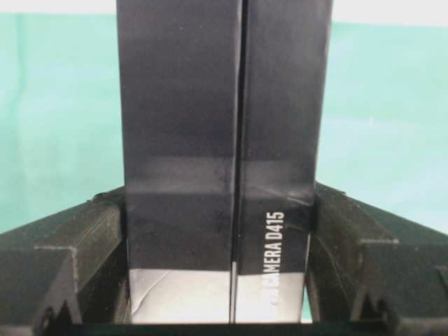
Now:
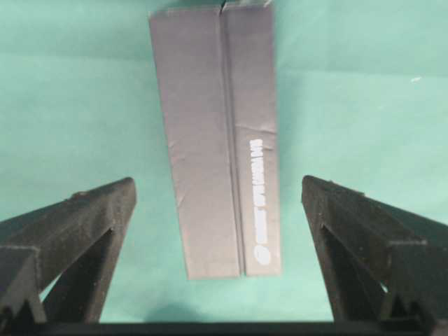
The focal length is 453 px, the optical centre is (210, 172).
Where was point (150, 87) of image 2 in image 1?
hidden
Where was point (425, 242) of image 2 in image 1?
on the gripper
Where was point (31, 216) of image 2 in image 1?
on the gripper
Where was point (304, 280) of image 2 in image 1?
hidden
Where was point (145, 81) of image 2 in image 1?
hidden
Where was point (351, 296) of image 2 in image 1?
on the gripper
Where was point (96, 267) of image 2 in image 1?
on the gripper
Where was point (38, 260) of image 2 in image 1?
on the gripper
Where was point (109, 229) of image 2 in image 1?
on the gripper
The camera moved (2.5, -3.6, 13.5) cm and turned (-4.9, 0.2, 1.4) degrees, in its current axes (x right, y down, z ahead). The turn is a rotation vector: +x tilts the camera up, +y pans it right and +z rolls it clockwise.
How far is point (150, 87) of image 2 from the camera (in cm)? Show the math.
Match in image 1: hidden, so can't triangulate
Depth by eye ≈ 28.6 cm
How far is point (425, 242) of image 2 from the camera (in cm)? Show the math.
Match in image 1: it moves with the camera, so can't triangulate
Depth by eye ≈ 9.1 cm
